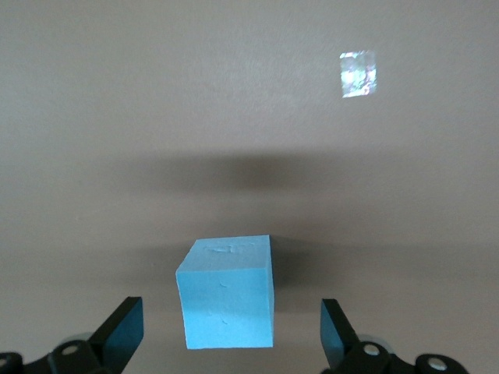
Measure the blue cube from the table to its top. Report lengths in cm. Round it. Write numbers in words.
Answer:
Seven centimetres
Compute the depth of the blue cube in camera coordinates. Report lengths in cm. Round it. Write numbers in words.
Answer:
Nineteen centimetres
